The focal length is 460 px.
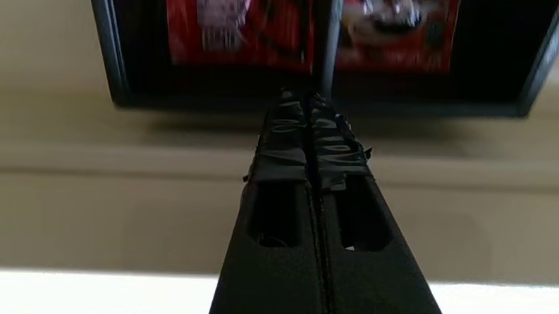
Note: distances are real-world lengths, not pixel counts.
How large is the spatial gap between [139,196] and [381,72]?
133 mm

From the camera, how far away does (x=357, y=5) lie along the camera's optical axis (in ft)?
0.718

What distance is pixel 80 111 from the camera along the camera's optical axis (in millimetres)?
222

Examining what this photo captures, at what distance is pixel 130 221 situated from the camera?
0.170m

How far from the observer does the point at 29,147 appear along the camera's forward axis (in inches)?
7.72

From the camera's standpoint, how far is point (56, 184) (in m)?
0.184

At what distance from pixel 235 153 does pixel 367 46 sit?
0.296 feet

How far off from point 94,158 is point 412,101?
0.476 feet

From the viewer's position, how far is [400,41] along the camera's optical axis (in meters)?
0.228

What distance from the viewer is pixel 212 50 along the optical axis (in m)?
0.222

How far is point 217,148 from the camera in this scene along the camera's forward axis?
199 millimetres

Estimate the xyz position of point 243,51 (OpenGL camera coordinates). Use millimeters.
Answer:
(-18, 52, -223)

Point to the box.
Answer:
(328, 35)

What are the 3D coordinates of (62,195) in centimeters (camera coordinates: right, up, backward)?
(-8.8, -1.5, -18.0)

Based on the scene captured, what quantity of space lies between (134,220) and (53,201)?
1.38 inches
